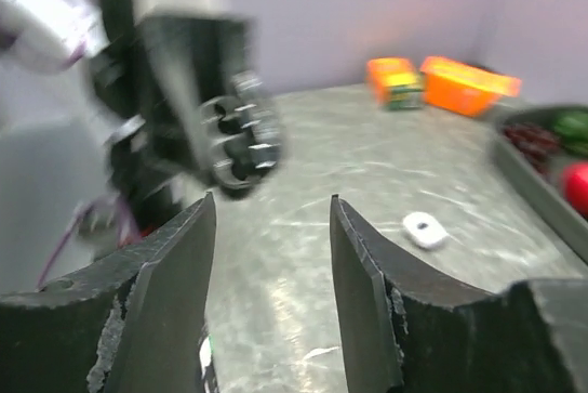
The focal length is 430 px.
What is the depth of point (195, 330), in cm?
11.9
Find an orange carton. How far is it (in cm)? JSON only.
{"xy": [462, 88], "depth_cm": 80.8}
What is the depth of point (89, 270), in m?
0.087
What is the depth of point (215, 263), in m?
0.562
